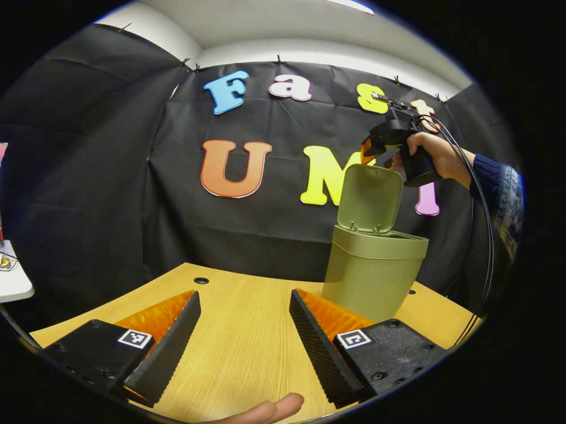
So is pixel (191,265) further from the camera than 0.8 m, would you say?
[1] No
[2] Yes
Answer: 1
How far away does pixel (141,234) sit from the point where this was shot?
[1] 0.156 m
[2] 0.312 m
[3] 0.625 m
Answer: 3
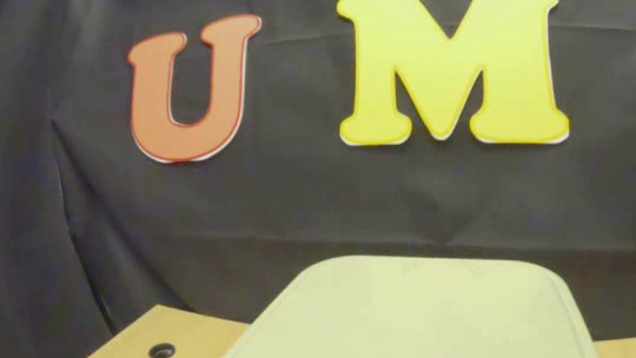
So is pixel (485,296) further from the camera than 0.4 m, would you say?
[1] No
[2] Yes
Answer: 1
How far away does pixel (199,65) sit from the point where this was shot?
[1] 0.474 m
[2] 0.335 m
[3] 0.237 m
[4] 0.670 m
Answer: 4
